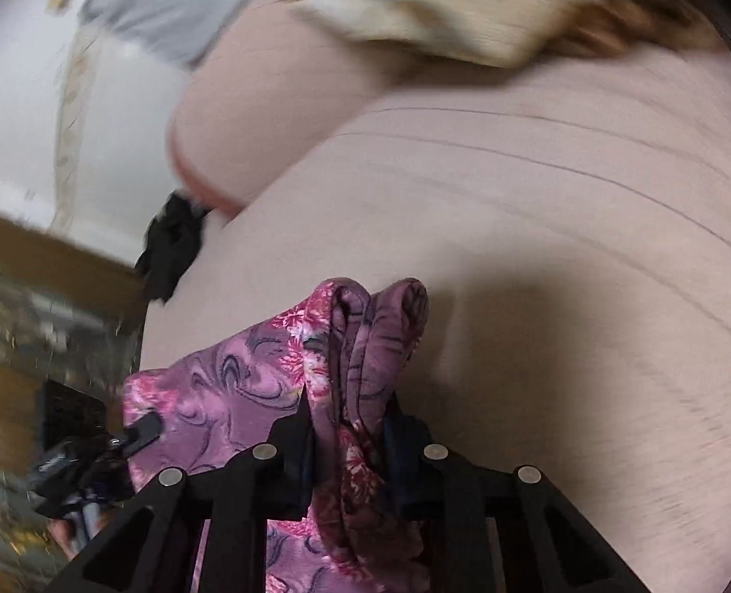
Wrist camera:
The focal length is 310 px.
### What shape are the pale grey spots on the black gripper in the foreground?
Round

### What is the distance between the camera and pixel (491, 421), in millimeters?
114 mm.

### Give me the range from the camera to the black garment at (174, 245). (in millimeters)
512 mm.

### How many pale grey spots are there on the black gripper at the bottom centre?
Four

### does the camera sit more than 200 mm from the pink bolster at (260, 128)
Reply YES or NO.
YES.

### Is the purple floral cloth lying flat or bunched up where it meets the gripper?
It is bunched up into folds between the gripper's jaws.

